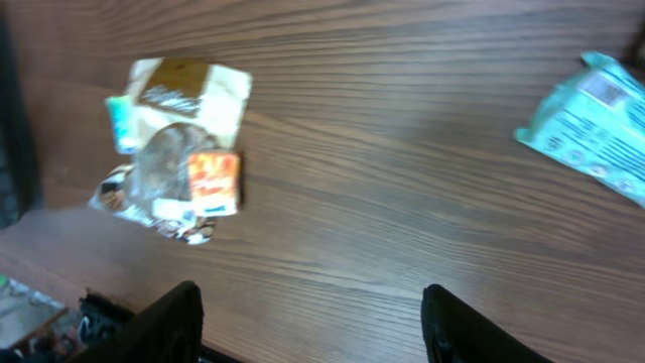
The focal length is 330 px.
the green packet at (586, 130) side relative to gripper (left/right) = right
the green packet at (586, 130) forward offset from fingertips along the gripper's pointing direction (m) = 0.164
